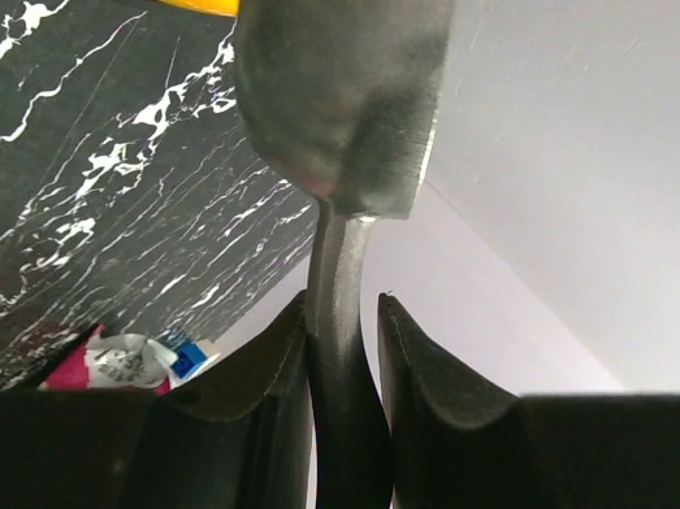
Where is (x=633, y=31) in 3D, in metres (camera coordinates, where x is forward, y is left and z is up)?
(0.307, -0.185, 0.140)

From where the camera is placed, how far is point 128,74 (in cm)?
22.2

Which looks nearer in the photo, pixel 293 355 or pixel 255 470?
pixel 255 470

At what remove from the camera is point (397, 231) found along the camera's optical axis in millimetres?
899

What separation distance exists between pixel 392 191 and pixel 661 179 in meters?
0.391

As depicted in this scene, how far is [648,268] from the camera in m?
0.520

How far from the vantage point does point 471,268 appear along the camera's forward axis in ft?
2.906

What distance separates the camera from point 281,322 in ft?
0.372

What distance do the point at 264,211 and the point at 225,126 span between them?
0.191 meters

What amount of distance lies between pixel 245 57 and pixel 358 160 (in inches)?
1.14

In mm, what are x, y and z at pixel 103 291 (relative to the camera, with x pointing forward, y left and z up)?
(380, 174, -27)

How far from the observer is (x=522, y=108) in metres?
0.475

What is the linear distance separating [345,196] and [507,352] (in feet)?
2.748

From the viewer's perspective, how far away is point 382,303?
0.127 m

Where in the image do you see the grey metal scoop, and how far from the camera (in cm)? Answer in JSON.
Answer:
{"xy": [338, 68], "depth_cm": 8.8}

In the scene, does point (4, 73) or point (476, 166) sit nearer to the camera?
point (4, 73)

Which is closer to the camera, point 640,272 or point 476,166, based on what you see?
point 640,272

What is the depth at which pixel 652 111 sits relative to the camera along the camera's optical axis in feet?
1.136
